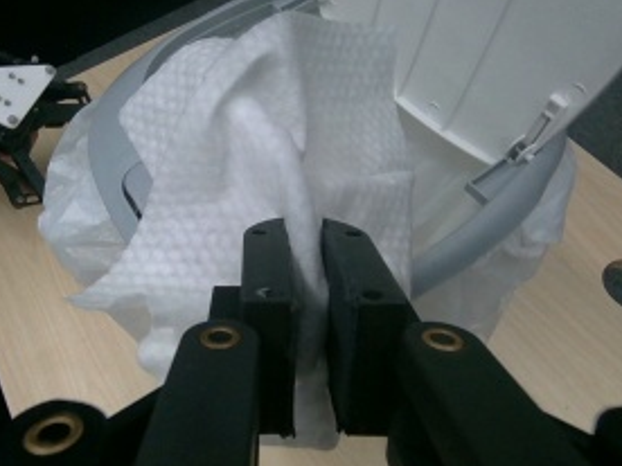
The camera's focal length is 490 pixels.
estimated depth of the spot at (x=226, y=266) - 4.9 inches
farther object (the spot at (x=89, y=282) | the spot at (x=487, y=440)) - the spot at (x=89, y=282)
sensor-to-white paper towel at (x=271, y=142) distance - 4.6 inches
the spot at (x=287, y=359) camera distance - 3.1 inches
